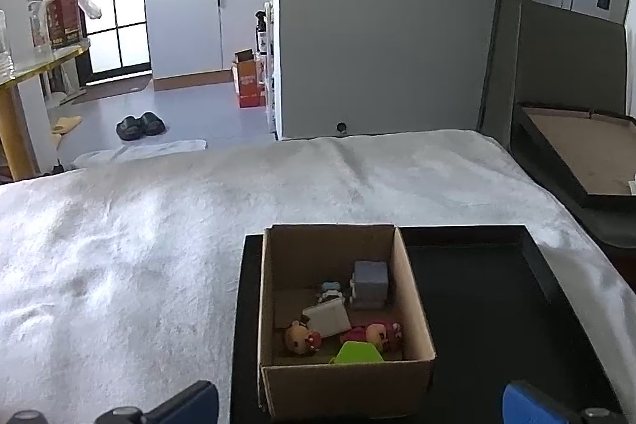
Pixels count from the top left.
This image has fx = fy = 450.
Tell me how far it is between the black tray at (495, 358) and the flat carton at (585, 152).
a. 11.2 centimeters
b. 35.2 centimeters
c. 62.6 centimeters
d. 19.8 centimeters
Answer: c.
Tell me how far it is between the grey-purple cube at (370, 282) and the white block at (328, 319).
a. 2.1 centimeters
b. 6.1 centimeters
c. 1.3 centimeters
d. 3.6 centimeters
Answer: b.
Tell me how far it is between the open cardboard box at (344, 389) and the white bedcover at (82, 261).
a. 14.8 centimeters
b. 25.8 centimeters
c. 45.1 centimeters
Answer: c.
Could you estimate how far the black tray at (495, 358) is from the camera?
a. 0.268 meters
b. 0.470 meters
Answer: b.
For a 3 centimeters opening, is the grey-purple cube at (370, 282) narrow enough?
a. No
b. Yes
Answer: a.
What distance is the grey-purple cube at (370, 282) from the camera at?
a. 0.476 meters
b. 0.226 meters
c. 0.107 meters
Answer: a.
